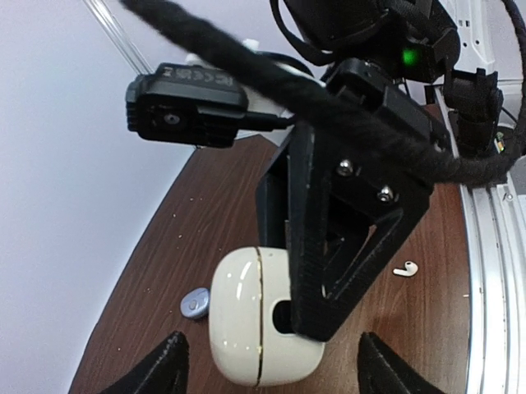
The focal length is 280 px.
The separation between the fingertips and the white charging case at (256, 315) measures 18 mm.
